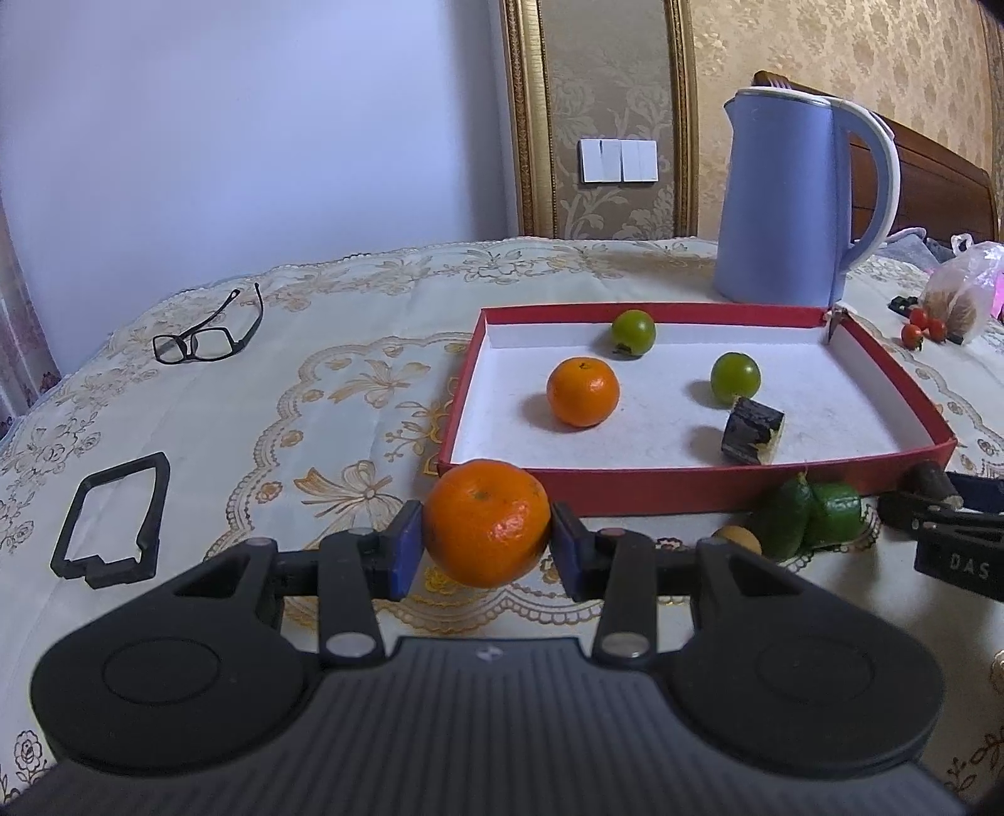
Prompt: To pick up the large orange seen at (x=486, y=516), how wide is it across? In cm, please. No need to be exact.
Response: 4

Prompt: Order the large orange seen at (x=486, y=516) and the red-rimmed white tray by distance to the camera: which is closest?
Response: large orange

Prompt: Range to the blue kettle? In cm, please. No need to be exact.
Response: 37

